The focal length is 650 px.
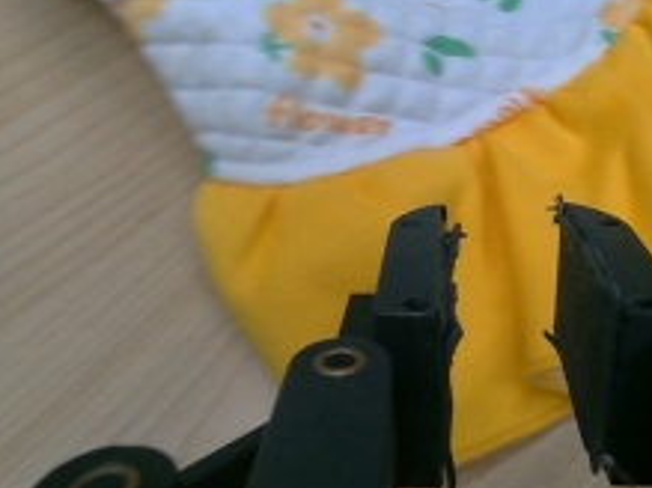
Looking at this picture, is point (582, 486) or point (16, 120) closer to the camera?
point (582, 486)

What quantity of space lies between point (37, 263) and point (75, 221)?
0.01m

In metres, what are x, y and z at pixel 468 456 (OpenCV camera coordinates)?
(0.031, 0.046, 0.138)

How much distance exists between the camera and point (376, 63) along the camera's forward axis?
6.68 inches

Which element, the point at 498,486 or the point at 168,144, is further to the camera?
the point at 168,144

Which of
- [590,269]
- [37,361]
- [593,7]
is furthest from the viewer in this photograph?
[593,7]

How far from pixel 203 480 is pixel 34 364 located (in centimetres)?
10.8

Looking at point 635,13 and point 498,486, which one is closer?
point 498,486

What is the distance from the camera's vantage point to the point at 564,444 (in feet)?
0.45

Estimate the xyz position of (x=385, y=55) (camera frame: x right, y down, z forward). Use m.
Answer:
(0.016, -0.050, 0.171)

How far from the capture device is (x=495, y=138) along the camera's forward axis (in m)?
0.17

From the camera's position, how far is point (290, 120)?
16.3cm

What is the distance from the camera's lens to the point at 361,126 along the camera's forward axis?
0.543 ft

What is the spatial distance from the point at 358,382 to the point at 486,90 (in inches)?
4.95

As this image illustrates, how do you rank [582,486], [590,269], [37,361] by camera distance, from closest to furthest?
1. [590,269]
2. [582,486]
3. [37,361]

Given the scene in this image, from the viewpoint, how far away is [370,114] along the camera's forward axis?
6.57 inches

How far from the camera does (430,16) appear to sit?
17.9cm

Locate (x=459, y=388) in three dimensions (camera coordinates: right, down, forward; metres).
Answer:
(0.031, 0.033, 0.144)

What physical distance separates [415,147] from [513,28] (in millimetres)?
51

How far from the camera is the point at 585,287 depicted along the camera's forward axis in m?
0.08

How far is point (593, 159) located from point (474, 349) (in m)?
0.06

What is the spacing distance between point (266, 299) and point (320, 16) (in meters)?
0.07

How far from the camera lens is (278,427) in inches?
2.49
